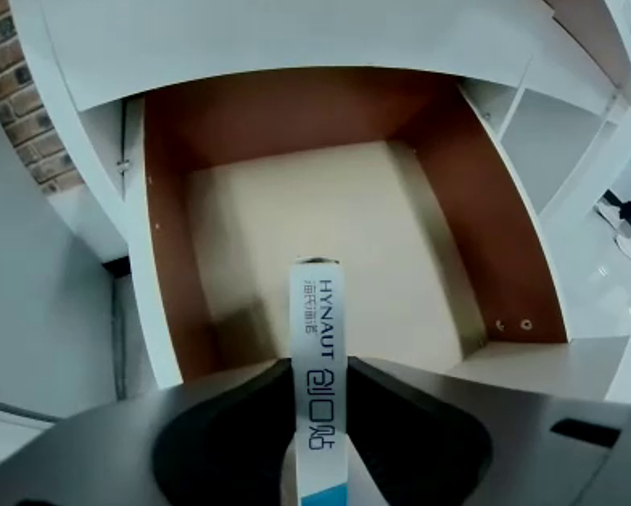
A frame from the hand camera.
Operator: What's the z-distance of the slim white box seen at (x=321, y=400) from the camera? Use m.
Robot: About 0.098 m.
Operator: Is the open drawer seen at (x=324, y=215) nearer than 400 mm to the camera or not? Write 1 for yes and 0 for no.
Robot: 1
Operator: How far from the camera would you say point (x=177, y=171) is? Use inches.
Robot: About 7.8 in.
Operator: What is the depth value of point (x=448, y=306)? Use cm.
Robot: About 23.6 cm.
